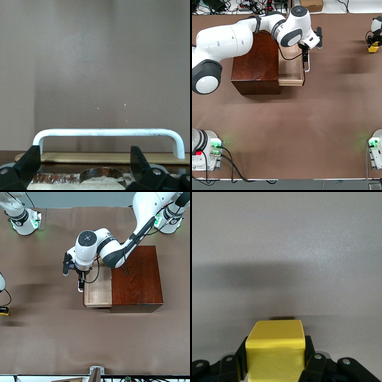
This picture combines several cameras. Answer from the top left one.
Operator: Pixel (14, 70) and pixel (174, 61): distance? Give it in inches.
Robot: 13.2 in
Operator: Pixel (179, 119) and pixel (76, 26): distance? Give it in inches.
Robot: 11.2 in
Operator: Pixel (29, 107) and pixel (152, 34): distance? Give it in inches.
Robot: 11.7 in
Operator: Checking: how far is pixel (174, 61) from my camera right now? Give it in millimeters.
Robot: 306 mm
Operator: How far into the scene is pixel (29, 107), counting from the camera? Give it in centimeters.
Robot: 32.7 cm
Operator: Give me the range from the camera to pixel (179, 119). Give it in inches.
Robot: 11.9 in
